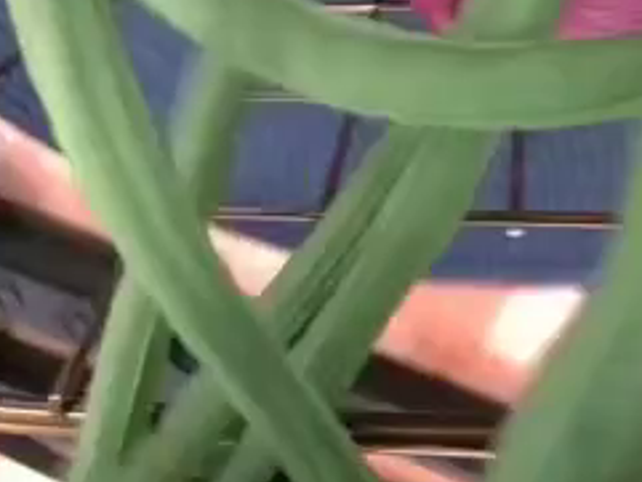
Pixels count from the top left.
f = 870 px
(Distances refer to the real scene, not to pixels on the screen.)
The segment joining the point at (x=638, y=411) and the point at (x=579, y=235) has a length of 16cm.
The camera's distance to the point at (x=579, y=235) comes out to 22cm.
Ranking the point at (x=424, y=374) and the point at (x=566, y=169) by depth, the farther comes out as the point at (x=424, y=374).
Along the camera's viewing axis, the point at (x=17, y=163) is 24cm out.
